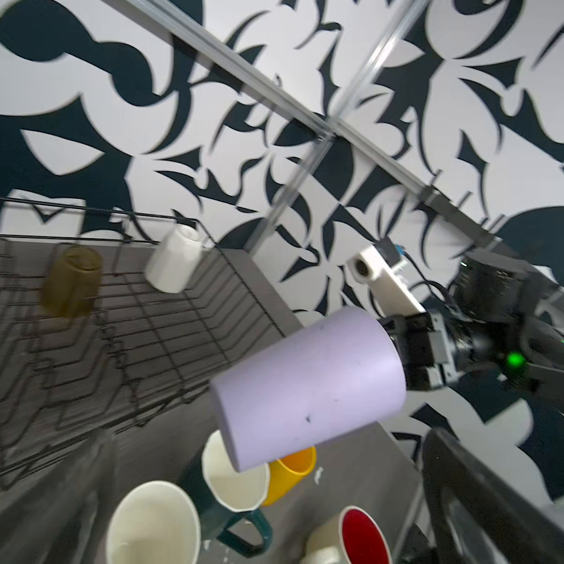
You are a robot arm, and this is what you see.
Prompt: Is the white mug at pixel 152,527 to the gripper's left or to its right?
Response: left

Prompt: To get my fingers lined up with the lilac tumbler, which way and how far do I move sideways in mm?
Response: right by 42 mm

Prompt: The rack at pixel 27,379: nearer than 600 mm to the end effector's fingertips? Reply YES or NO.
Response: YES

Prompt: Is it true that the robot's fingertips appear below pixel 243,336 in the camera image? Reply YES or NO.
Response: YES

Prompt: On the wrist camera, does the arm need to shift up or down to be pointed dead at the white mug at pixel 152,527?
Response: down

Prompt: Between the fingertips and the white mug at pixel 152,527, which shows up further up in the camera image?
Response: the fingertips

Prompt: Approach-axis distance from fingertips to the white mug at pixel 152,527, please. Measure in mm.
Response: 114 mm

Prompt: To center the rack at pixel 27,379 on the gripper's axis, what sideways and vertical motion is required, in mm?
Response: left by 294 mm / down by 200 mm

